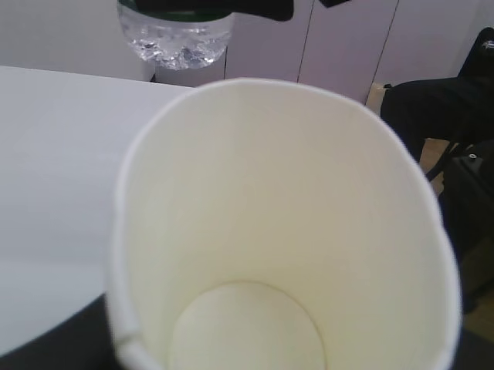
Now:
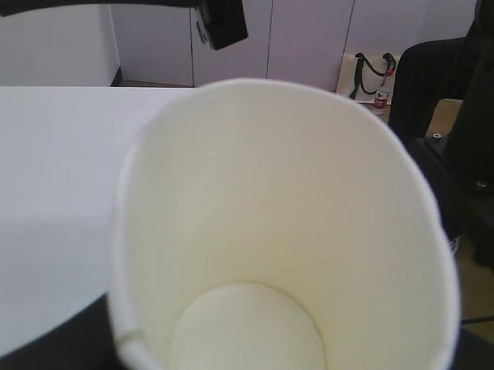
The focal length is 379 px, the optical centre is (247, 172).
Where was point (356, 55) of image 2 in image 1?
[385, 86]
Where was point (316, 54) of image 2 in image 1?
[346, 80]
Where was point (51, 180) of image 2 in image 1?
[113, 158]
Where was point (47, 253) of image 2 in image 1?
[111, 218]
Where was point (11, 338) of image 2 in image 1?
[81, 283]
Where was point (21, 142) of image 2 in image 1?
[87, 123]
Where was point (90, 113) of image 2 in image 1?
[147, 105]
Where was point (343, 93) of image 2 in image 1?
hidden
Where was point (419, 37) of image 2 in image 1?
[449, 74]
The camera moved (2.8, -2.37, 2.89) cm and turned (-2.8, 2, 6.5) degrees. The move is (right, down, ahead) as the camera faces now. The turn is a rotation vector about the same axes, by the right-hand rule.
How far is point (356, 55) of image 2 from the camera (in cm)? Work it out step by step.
Match in image 1: (385, 86)
Lens distortion: small
Without the rotation = (385, 86) rotated by (2.8, -2, -6.5) degrees = (360, 53)
Shift in x = 360 - 356 = 4 px, too small to triangulate
Depth by eye ≈ 185.7 cm
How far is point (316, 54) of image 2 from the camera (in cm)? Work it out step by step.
Match in image 1: (346, 80)
Lens distortion: small
Without the rotation = (346, 80) rotated by (2.8, -2, -6.5) degrees = (321, 51)
Shift in x = 321 - 316 = 5 px, too small to triangulate
Depth by eye ≈ 185.0 cm
